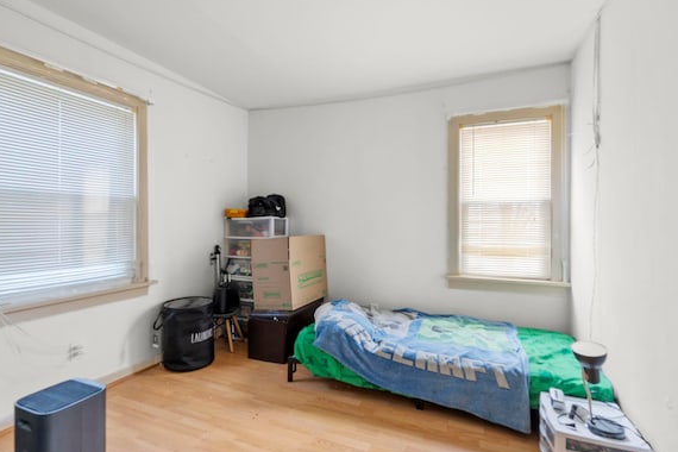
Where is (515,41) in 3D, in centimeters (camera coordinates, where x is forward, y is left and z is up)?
(236, -129, 135)

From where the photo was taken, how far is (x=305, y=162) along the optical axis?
367 centimetres

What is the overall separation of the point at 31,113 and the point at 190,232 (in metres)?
1.48

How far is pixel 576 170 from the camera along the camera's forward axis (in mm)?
2555

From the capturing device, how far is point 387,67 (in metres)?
2.74

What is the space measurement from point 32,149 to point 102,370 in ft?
5.40

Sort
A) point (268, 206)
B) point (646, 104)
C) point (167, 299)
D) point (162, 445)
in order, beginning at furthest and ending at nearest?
point (268, 206)
point (167, 299)
point (162, 445)
point (646, 104)

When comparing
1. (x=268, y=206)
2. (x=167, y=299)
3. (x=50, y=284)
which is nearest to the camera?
(x=50, y=284)

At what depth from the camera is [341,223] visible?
3.51 m

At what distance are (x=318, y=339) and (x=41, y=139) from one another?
2.32 meters

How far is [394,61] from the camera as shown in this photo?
264cm

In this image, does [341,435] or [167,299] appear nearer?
[341,435]

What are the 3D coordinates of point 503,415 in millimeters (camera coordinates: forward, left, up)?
(1950, -994, -1146)

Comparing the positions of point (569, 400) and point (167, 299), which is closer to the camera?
point (569, 400)

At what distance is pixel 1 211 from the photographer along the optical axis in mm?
1913

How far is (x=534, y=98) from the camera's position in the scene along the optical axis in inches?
109

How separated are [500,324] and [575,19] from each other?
7.51 feet

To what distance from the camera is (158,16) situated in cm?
205

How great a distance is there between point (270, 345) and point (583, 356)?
2345 mm

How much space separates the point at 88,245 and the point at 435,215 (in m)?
2.92

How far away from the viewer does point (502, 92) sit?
2.88m

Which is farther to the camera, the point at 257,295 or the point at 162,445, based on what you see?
the point at 257,295

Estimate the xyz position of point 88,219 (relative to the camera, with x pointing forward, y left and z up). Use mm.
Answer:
(2374, 1866, 49)
